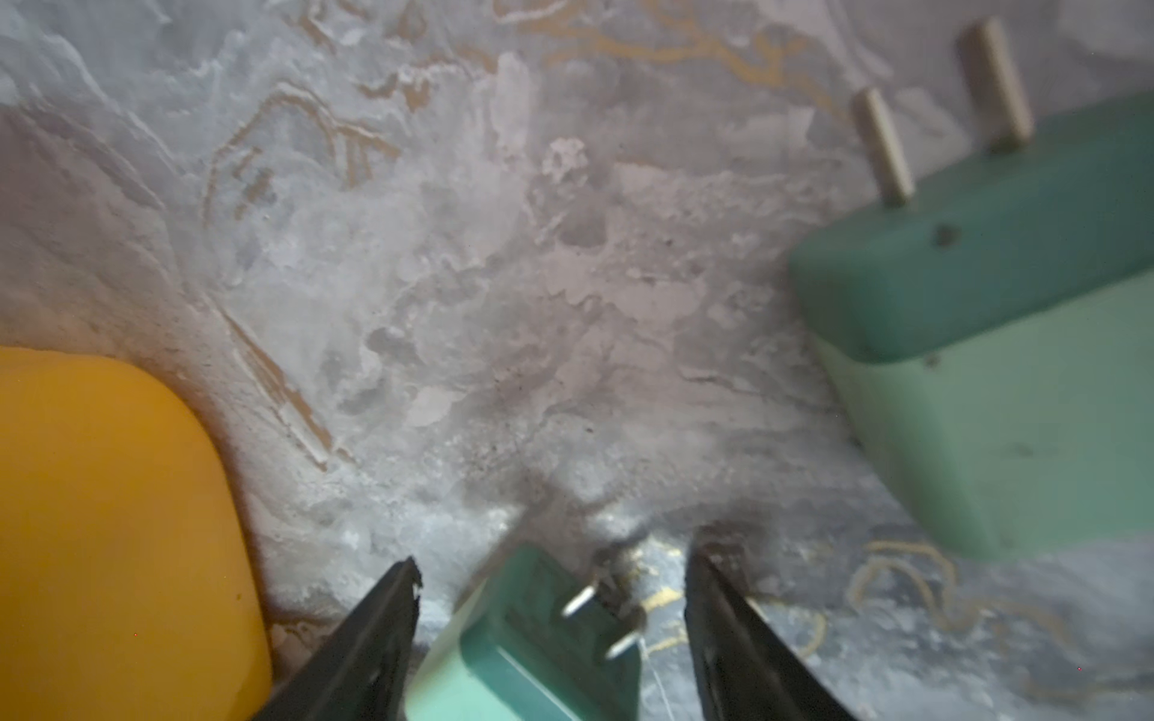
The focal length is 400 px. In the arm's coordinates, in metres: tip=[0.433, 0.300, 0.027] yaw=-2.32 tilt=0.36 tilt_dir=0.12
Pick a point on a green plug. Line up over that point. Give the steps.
Green plug: pixel (525, 648)
Spot straight below the gripper: (559, 586)
Offset right in the picture ≈ -0.003 m
Offset up in the picture ≈ -0.001 m
Picture right, in the arm's axes = (cos(yaw), sin(yaw)) = (cos(-2.32), sin(-2.32)) = (-0.681, -0.732)
Picture up, in the arm's axes = (-sin(yaw), cos(yaw)) = (0.732, -0.681)
Move = offset right × picture right + offset up × picture up = -0.003 × (-0.681, -0.732) + (-0.001) × (0.732, -0.681) = (0.001, 0.003) m
Goal = tip + move = (0.433, 0.300) + (0.001, 0.003) = (0.434, 0.303) m
Distance to move = √(0.001² + 0.003²) = 0.003 m
Lined up to begin with (within 0.02 m)? 0.003 < 0.02, so yes
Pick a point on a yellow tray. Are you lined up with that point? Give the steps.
Yellow tray: pixel (106, 530)
Spot straight below the gripper: (559, 586)
Offset right in the picture ≈ -0.102 m
Offset up in the picture ≈ 0.011 m
Picture right, in the arm's axes = (cos(yaw), sin(yaw)) = (cos(-2.32), sin(-2.32)) = (-0.681, -0.732)
Picture up, in the arm's axes = (-sin(yaw), cos(yaw)) = (0.732, -0.681)
Move = offset right × picture right + offset up × picture up = -0.102 × (-0.681, -0.732) + 0.011 × (0.732, -0.681) = (0.078, 0.067) m
Goal = tip + move = (0.433, 0.300) + (0.078, 0.067) = (0.511, 0.367) m
Distance to move = √(0.078² + 0.067²) = 0.103 m
Lined up (within 0.02 m)? 0.103 ≥ 0.02, so no
